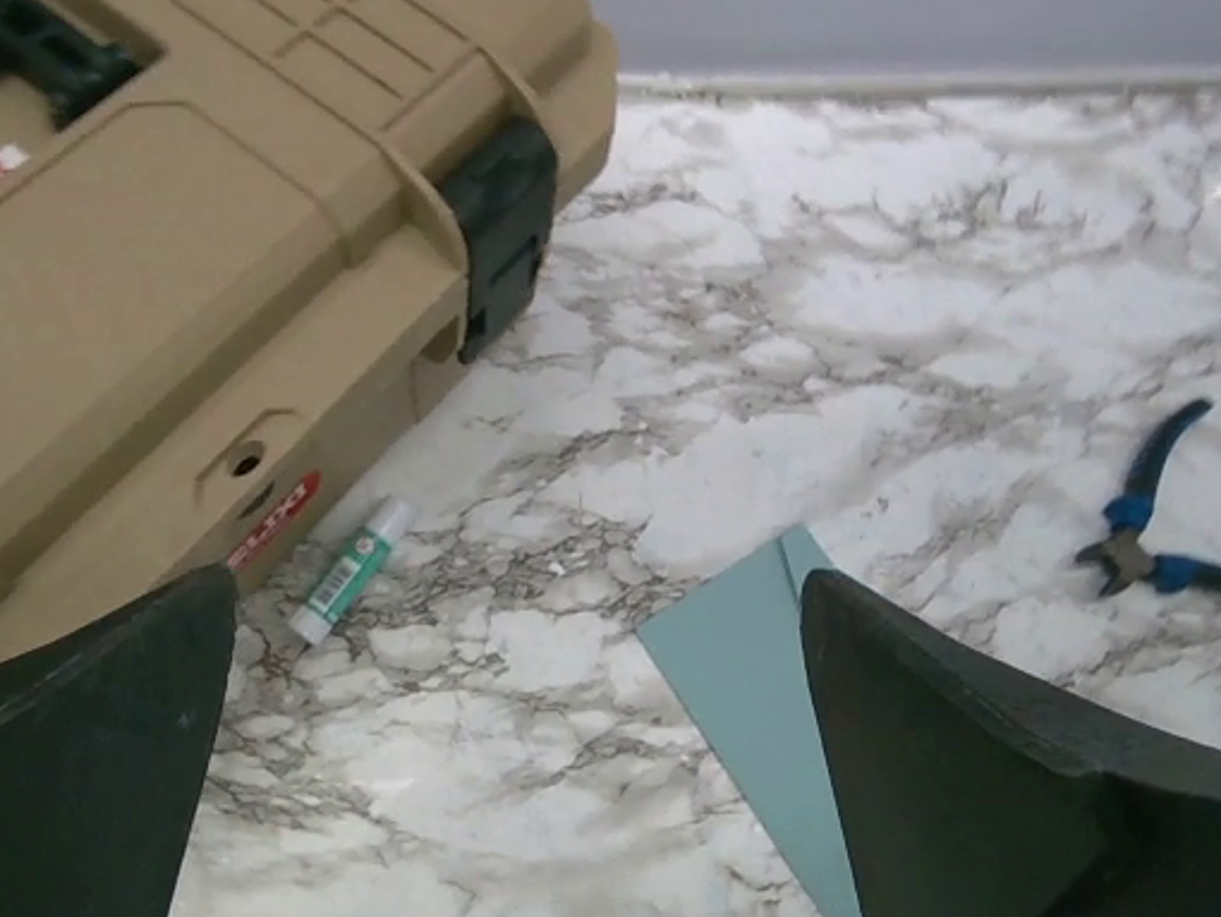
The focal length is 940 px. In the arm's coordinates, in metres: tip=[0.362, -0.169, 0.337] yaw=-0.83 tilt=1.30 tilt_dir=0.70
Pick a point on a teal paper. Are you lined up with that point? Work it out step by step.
Teal paper: at (726, 645)
Spot straight below the gripper: (460, 793)
Offset right in the picture ≈ 0.132 m
Offset up in the picture ≈ 0.072 m
Picture right, in the arm's axes = (cos(yaw), sin(yaw)) = (cos(-0.83), sin(-0.83)) = (0.675, -0.738)
Picture up, in the arm's axes = (-sin(yaw), cos(yaw)) = (0.738, 0.675)
Move = offset right * picture right + offset up * picture up = 0.132 * (0.675, -0.738) + 0.072 * (0.738, 0.675) = (0.142, -0.049) m
New position = tip + move = (0.362, -0.169) + (0.142, -0.049) = (0.504, -0.218) m
Length of the move = sqrt(0.142^2 + (-0.049)^2) = 0.150 m
Lined up (within 0.02 m)? 0.150 >= 0.02, so no
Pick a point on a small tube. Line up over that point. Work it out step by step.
Small tube: at (369, 549)
Spot straight below the gripper: (460, 793)
Offset right in the picture ≈ -0.049 m
Offset up in the picture ≈ 0.111 m
Picture right, in the arm's axes = (cos(yaw), sin(yaw)) = (cos(-0.83), sin(-0.83)) = (0.675, -0.738)
Picture up, in the arm's axes = (-sin(yaw), cos(yaw)) = (0.738, 0.675)
Move = offset right * picture right + offset up * picture up = -0.049 * (0.675, -0.738) + 0.111 * (0.738, 0.675) = (0.049, 0.111) m
New position = tip + move = (0.362, -0.169) + (0.049, 0.111) = (0.411, -0.058) m
Length of the move = sqrt(0.049^2 + 0.111^2) = 0.121 m
Lined up already (within 0.02 m)? 0.121 >= 0.02, so no
